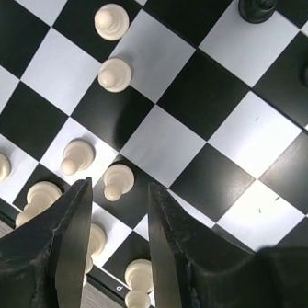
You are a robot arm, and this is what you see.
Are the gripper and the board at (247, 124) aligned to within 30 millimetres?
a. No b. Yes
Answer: a.
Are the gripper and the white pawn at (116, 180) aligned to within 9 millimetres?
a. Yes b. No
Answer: b.
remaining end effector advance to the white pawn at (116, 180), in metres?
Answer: 0.019 metres.
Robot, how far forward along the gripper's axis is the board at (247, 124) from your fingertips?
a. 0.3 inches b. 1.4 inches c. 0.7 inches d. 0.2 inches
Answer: b.
